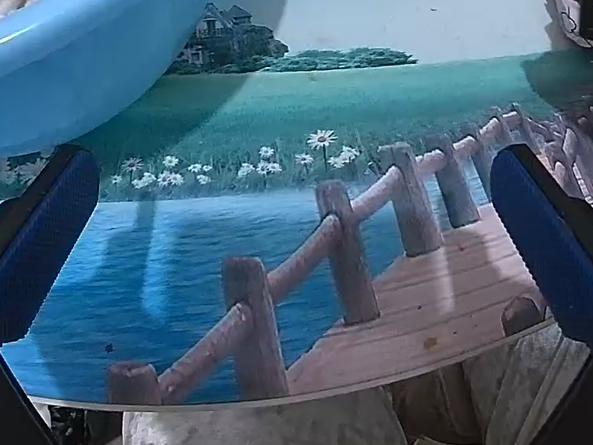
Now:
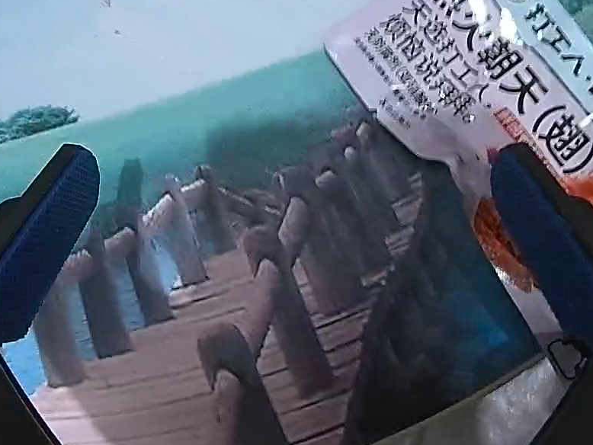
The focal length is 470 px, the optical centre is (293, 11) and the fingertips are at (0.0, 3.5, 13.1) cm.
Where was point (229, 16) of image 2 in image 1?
[511, 18]
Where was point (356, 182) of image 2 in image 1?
out of view
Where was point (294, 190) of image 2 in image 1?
[568, 125]
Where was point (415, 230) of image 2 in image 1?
out of view
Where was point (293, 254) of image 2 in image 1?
[572, 160]
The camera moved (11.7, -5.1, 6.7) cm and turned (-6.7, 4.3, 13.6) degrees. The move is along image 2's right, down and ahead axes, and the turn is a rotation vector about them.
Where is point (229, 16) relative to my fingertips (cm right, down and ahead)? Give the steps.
Match in image 1: (511, 18)
Lens distortion: too large to triangulate
Depth ≈ 17.3 cm
Right of the camera = (x - centre x) × depth / focal length = (229 - 293) × 17.3 / 470 = -2.4 cm
Down from the camera = (y - centre y) × depth / focal length = (16 - 11) × 17.3 / 470 = 0.2 cm
Offset = (right, down, depth) - fingertips = (-2.4, 0.2, 17.3) - (0.0, 3.5, 13.1) = (-2.4, -3.3, 4.2) cm
Between the fingers? no
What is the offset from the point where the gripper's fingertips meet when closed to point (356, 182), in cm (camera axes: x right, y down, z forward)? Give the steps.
Match in image 1: out of view, so can't triangulate
Depth ≈ 12.9 cm
Right of the camera ≈ 1.8 cm
Down from the camera ≈ 4.9 cm
Offset = (right, down, depth) - fingertips = (1.8, 4.9, 12.9) - (0.0, 3.5, 13.1) = (1.8, 1.4, -0.2) cm
Between the fingers? maybe
